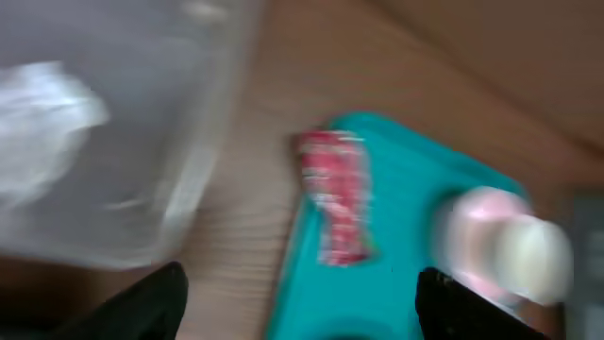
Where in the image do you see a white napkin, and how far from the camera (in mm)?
[42, 133], 225 mm

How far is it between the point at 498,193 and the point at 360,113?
0.178 metres

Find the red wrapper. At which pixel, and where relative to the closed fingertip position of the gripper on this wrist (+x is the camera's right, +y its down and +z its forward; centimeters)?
(335, 193), offset (3.2, -1.3, 19.7)

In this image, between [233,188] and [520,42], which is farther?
[520,42]

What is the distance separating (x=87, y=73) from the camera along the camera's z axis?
0.784 ft

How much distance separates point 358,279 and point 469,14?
30.2 centimetres

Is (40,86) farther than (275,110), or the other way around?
(275,110)

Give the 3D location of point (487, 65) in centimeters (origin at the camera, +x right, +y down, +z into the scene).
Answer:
(23.3, -13.3, 38.4)

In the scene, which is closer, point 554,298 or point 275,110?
point 275,110

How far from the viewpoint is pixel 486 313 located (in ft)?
0.211

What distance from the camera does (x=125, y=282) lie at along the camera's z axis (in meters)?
0.240

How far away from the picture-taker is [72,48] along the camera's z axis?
0.774 ft

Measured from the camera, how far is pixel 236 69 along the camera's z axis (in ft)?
0.952

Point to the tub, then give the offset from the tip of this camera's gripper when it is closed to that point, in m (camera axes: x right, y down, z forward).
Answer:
[161,190], offset (-0.117, -0.017, 0.161)

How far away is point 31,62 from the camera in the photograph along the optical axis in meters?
0.225

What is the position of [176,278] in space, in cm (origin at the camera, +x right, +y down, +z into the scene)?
(-3.7, 3.1, 8.9)

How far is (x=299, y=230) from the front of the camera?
0.303m

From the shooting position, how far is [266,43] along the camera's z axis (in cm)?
30.5

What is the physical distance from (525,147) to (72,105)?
1.881ft

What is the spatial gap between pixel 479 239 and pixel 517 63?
226 millimetres
